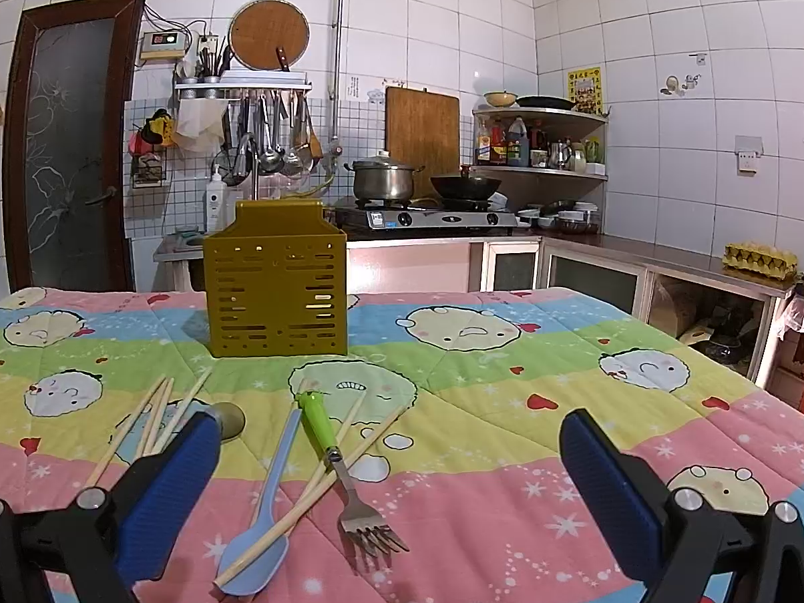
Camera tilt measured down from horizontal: 17°
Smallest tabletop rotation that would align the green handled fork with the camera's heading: 26°
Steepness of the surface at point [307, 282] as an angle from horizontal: 88°
